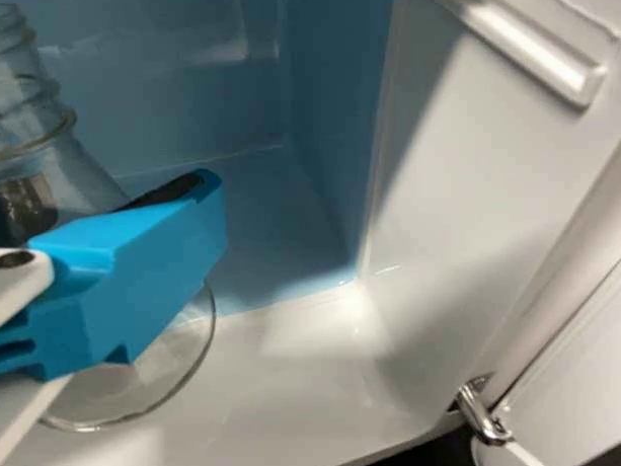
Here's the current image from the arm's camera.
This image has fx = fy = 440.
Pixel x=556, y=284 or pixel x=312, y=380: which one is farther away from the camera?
pixel x=312, y=380
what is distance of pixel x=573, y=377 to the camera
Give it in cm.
10.7 cm
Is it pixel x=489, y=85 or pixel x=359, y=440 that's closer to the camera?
pixel x=489, y=85
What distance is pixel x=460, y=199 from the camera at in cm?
11.7 cm
